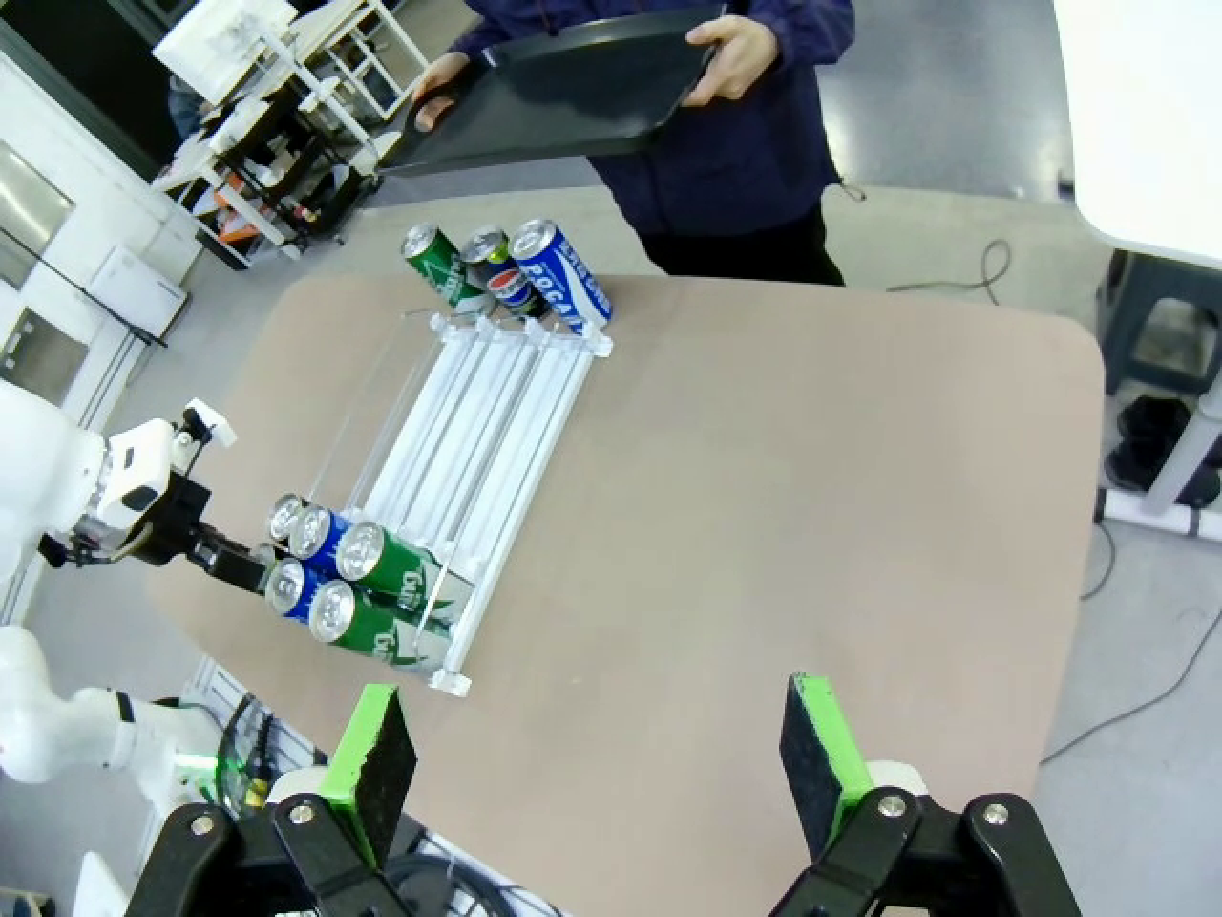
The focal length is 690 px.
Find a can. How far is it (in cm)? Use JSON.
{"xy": [541, 249], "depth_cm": 61.9}
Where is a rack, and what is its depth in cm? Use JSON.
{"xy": [464, 440], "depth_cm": 72.7}
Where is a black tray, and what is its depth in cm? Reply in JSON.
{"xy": [587, 90], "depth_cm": 57.5}
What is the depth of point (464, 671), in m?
0.615
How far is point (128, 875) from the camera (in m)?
1.953
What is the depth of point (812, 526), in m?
0.534
